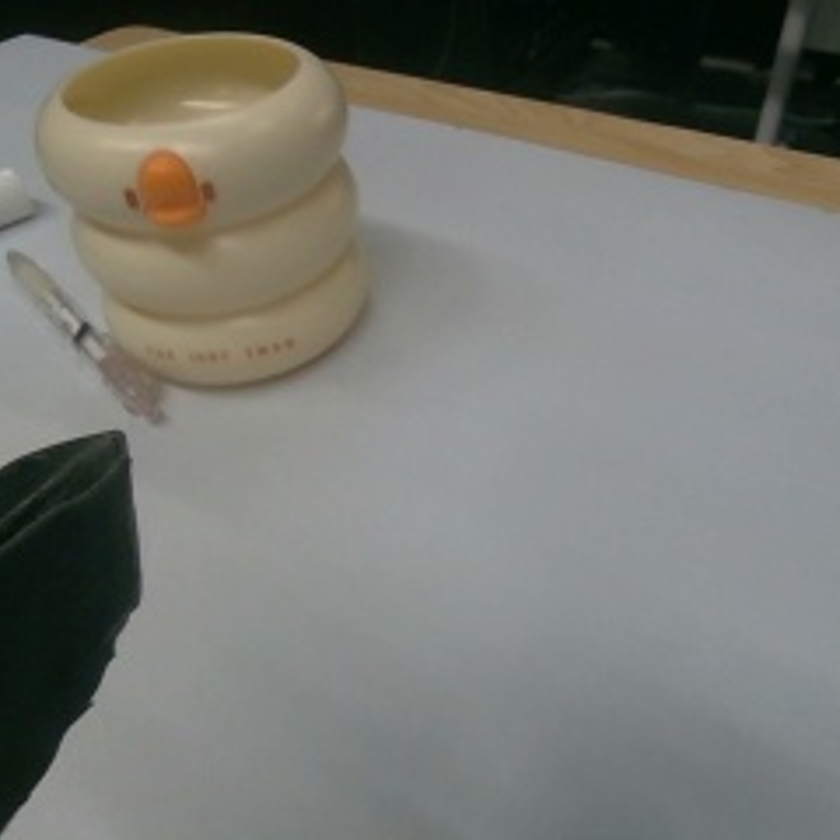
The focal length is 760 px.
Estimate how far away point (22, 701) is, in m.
0.066
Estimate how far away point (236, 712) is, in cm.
20.1
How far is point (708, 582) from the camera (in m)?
0.220
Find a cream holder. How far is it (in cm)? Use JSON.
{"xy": [190, 274], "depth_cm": 24.7}
